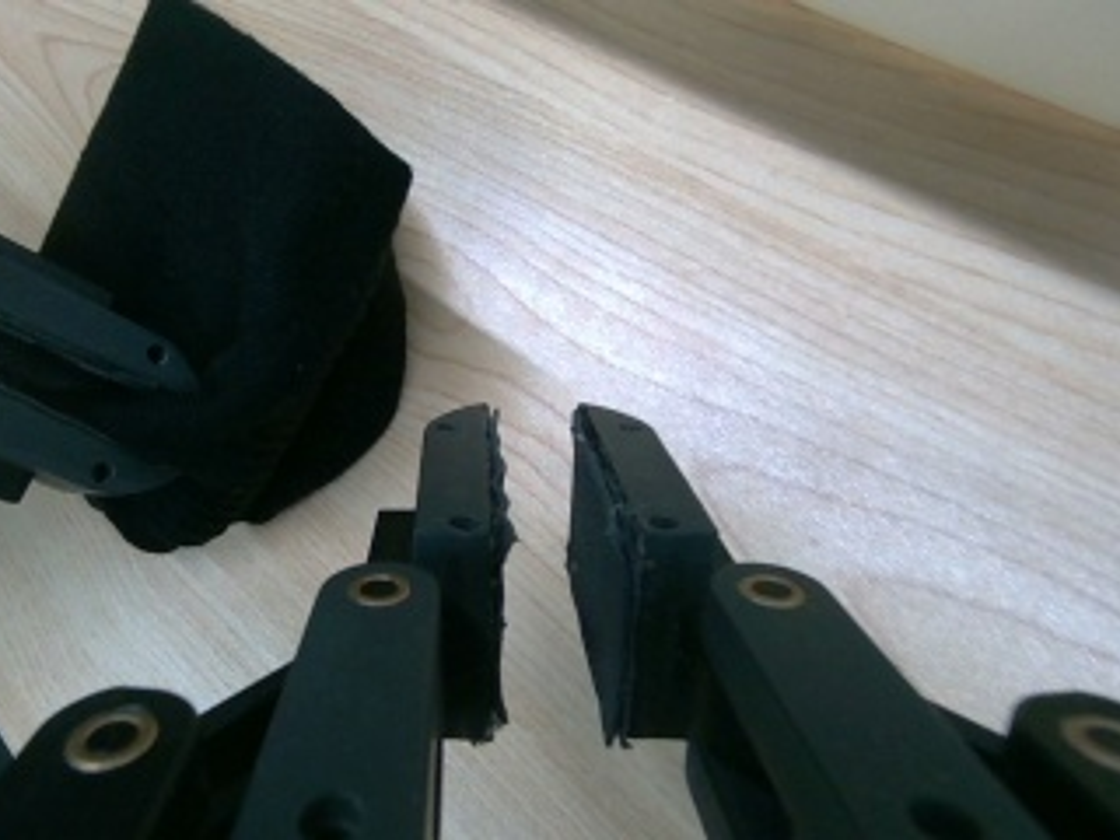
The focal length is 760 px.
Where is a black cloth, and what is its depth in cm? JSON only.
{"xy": [229, 211], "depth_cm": 12.6}
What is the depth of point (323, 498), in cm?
15.2
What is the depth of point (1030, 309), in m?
0.12
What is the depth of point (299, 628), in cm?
14.6
